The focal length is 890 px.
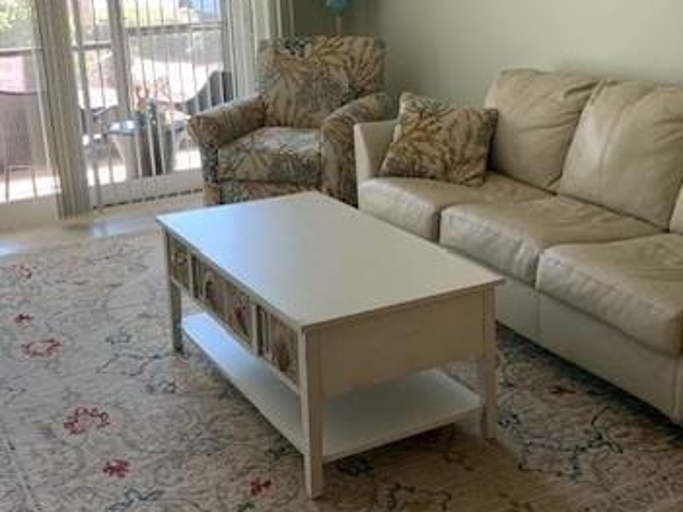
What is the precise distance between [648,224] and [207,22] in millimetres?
3019

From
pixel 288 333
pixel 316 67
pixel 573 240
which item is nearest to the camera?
pixel 288 333

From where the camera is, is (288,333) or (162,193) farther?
(162,193)

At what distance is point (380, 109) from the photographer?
14.8 feet

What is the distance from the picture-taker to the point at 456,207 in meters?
3.32

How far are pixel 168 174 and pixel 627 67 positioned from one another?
2748mm

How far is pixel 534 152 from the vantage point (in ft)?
11.9

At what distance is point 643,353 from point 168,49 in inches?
135

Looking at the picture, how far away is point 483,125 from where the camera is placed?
12.3ft

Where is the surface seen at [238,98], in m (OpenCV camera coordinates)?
(-0.62, -0.95, 5.29)

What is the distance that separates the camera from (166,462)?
8.51ft

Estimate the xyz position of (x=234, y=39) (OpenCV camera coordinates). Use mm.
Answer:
(-639, -1289, 5226)

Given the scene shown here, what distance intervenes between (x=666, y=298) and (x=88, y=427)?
5.74 feet

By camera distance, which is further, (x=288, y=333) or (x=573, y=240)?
(x=573, y=240)

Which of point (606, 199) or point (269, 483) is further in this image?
point (606, 199)

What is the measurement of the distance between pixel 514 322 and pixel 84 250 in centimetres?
229

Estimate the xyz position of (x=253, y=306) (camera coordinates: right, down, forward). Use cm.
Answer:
(-25, 14, 253)

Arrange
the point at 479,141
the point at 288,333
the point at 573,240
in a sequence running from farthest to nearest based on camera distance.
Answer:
the point at 479,141 → the point at 573,240 → the point at 288,333

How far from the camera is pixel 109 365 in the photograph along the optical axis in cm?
320

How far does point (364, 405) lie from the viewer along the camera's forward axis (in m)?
2.56

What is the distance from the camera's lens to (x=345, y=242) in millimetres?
2824

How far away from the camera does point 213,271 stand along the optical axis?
279cm

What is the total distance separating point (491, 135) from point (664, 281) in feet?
4.69
